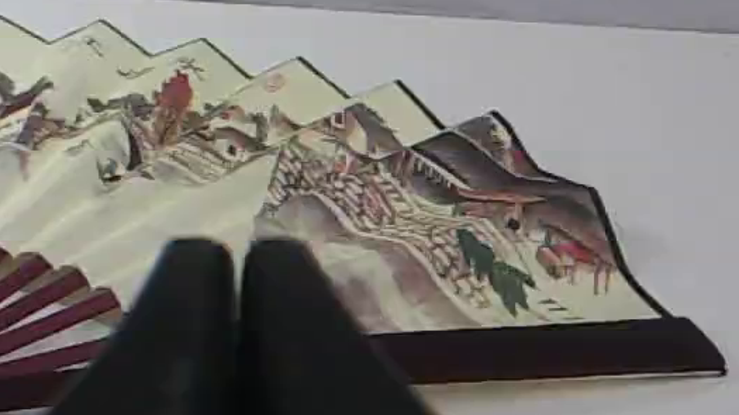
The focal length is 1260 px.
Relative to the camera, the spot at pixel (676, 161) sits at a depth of 59.2 cm.
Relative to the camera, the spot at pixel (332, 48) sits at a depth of 64.3 cm.
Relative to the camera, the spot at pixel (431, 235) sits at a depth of 49.9 cm.
